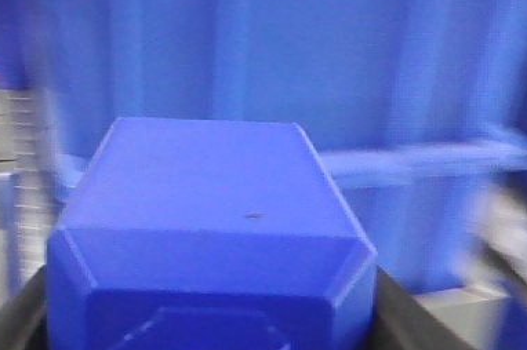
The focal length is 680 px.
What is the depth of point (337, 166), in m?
0.501
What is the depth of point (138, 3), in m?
0.408
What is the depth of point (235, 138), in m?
0.136
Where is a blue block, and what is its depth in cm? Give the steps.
Position in the image: (206, 243)
Endpoints: (48, 303), (371, 303)
Span in the image = 371 - 48 = 323 px
Actual span ≈ 4.4 cm
Distance = focal length · actual span / span in the image = 680 · 4.4 / 323 = 9.3 cm
